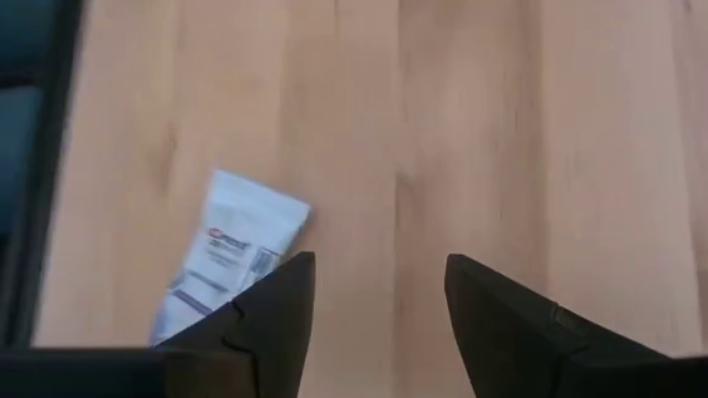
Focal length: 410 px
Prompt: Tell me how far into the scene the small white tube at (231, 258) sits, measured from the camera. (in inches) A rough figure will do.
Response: 6 in

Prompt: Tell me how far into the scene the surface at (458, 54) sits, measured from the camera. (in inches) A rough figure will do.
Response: 6 in

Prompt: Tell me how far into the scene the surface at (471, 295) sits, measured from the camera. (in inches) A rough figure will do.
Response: 3 in

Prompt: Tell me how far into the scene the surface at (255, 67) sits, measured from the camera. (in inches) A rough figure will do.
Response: 7 in

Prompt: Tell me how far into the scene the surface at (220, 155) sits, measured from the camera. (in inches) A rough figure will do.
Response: 7 in

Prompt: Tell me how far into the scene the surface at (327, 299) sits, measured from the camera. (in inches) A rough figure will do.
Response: 6 in

